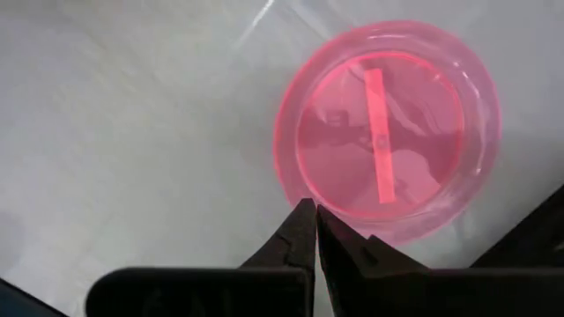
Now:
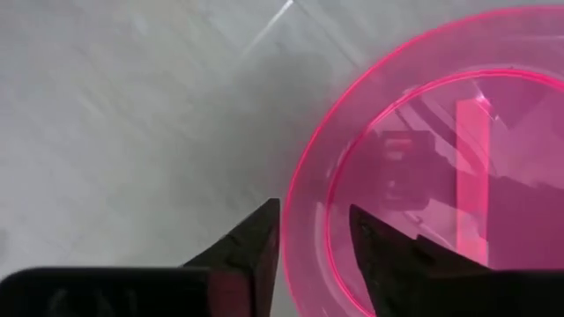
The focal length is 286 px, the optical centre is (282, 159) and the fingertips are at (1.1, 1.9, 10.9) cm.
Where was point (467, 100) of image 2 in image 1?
[369, 70]
